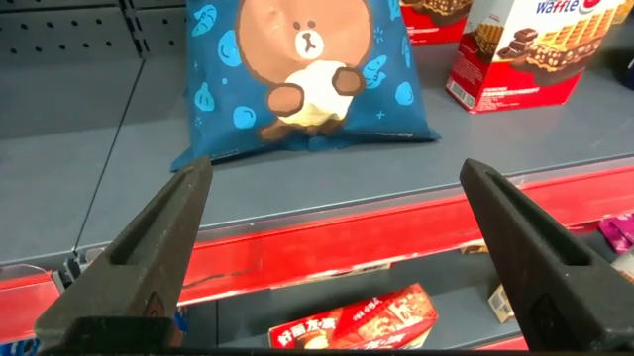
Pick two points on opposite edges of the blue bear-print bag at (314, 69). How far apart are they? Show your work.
Real size ≈ 16.8 cm
Edge pixels: (188, 84), (413, 58)
Size in the image = √((413 − 188)² + (84 − 58)²) = 226 px
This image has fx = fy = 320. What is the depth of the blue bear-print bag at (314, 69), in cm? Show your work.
Depth = focal length × real size / size in the image = 320 × 16.8 / 226 = 23.8 cm
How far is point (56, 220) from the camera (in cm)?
21.4
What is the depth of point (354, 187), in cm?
23.3
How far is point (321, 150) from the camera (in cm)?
26.4
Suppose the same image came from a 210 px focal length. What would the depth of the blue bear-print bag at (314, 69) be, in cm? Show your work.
Depth = focal length × real size / size in the image = 210 × 16.8 / 226 = 15.6 cm
